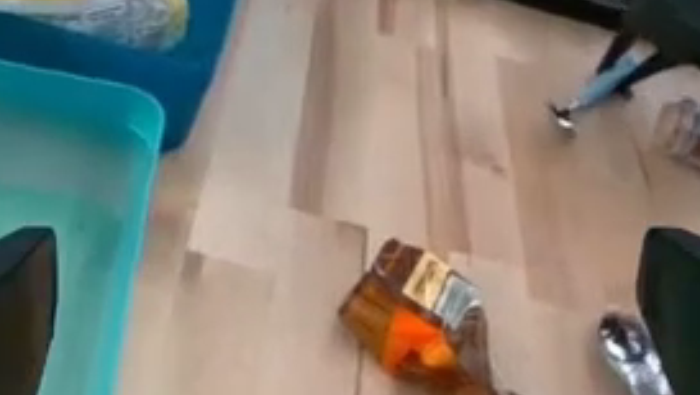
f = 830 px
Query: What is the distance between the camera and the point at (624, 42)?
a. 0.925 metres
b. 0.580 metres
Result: b.
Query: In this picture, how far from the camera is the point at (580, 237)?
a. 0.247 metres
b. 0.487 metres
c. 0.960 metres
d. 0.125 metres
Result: b.
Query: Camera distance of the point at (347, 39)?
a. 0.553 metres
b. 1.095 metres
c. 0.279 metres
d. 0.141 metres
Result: a.
